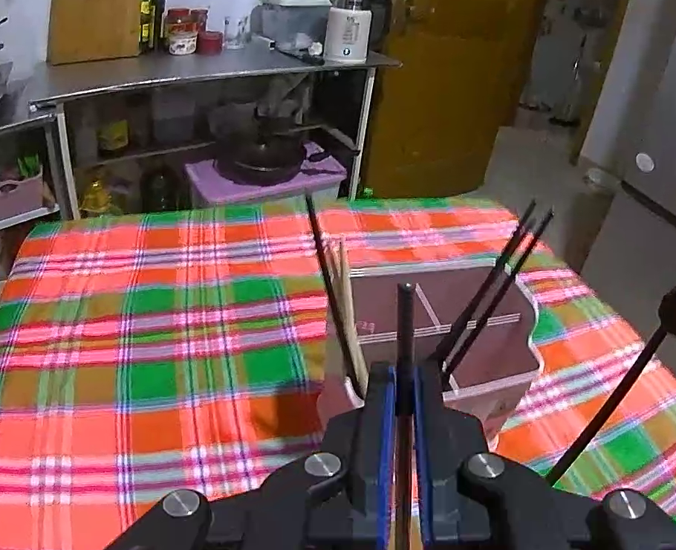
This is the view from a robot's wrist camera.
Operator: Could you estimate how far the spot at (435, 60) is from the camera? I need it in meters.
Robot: That's 1.668 m.
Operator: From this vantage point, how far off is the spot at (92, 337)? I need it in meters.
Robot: That's 0.416 m.
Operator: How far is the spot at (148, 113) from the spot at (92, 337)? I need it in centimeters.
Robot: Just about 126.4 cm.
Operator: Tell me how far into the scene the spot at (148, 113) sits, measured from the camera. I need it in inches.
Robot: Approximately 56.5 in.
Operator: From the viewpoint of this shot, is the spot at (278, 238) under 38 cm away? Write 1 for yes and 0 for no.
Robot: 0
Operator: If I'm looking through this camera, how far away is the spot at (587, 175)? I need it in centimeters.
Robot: 266.9 cm from the camera.
